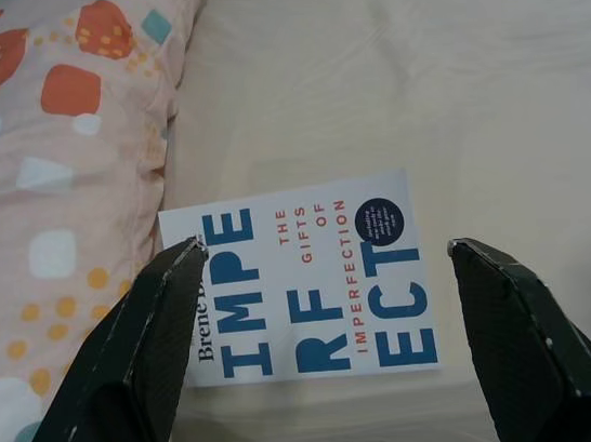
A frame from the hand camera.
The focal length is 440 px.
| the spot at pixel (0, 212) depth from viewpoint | 32.0 centimetres |
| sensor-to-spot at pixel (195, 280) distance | 10.5 centimetres |
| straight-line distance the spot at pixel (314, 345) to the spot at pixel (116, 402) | 23.8 centimetres |
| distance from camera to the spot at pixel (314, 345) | 29.7 centimetres |
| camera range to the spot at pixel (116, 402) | 6.9 centimetres |
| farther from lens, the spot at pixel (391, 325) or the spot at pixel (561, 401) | the spot at pixel (391, 325) |
